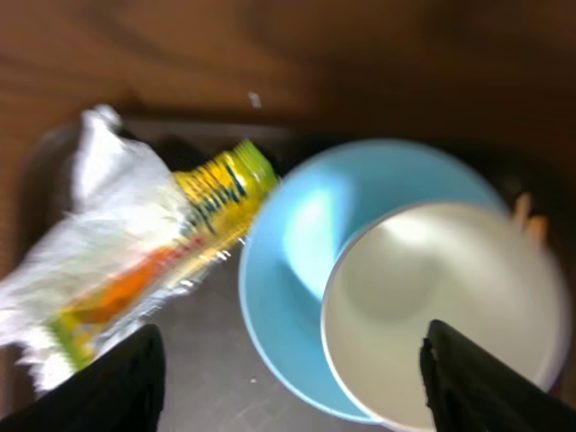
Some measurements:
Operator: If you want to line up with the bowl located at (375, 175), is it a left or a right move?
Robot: Easy: right.
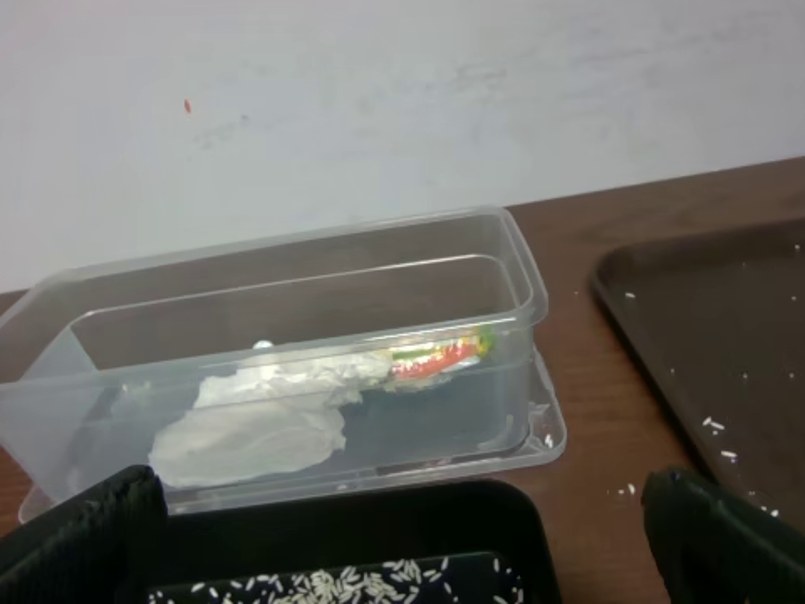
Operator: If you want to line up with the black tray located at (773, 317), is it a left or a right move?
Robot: Easy: right.
